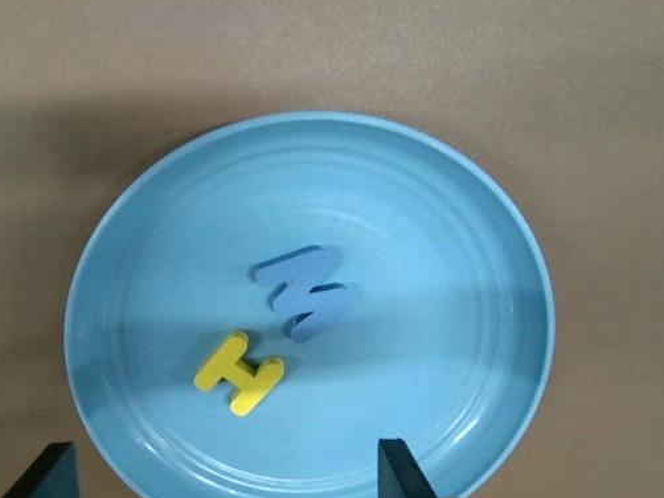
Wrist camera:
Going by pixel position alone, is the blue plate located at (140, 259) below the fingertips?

Nope

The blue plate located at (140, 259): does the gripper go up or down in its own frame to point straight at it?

up

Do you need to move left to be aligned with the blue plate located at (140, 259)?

Yep

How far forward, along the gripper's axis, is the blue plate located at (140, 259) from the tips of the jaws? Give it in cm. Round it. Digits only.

5

